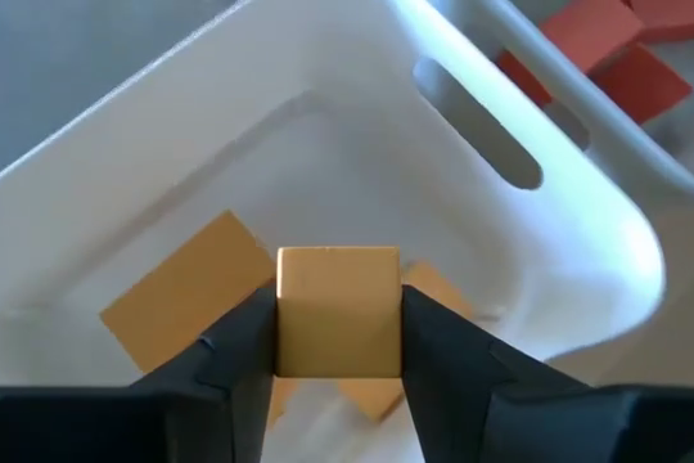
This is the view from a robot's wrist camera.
For it to be horizontally centred in the picture, the orange block seen at (644,85) would have to travel to the left.
The side of the image the orange block seen at (644,85) must move toward to reach the white bin seen at (275,124) is the left.
